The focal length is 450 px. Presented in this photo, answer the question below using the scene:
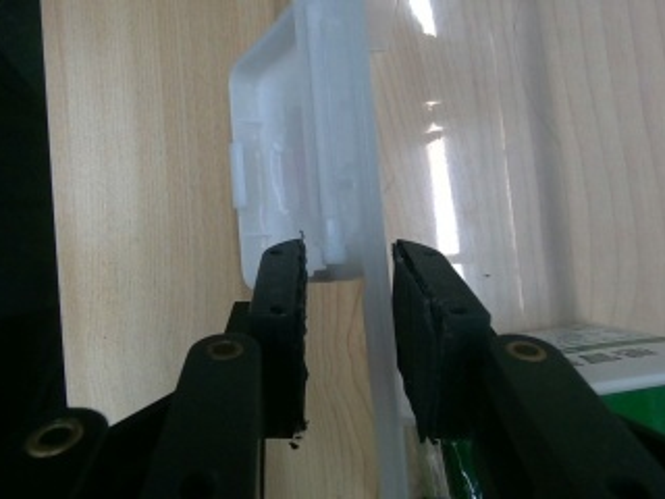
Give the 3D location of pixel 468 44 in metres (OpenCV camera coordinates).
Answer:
(0.056, -0.085, 0.189)

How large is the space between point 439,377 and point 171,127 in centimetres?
16.0

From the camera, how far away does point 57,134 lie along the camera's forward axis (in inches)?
7.41

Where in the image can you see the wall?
(377, 342)

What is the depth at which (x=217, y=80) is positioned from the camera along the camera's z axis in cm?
18.9

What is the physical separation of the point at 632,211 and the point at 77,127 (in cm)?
23.2

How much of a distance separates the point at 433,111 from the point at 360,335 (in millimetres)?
96

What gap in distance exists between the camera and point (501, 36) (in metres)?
0.19

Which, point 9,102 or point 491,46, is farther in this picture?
point 9,102

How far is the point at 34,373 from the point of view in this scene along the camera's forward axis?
0.22m

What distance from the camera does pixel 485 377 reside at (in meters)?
0.07

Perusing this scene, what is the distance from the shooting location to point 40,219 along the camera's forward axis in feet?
0.73

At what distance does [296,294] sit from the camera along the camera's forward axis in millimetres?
82

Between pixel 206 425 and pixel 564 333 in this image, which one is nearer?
pixel 206 425

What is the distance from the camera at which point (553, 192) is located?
7.27 inches

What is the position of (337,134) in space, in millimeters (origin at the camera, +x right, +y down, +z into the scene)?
(1, -21, 84)

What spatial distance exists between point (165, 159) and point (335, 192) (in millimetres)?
138

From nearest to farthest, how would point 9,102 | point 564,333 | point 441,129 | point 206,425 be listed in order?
point 206,425
point 564,333
point 441,129
point 9,102
